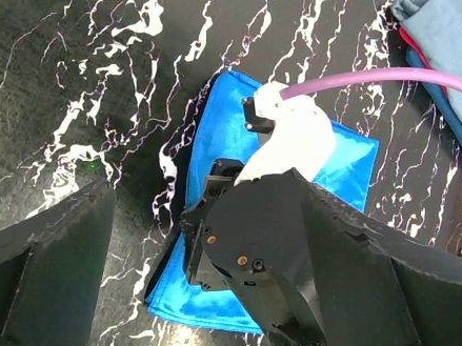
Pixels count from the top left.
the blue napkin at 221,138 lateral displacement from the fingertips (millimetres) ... right: 7
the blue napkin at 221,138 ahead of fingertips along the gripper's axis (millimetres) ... 182
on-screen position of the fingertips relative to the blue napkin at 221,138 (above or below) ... below
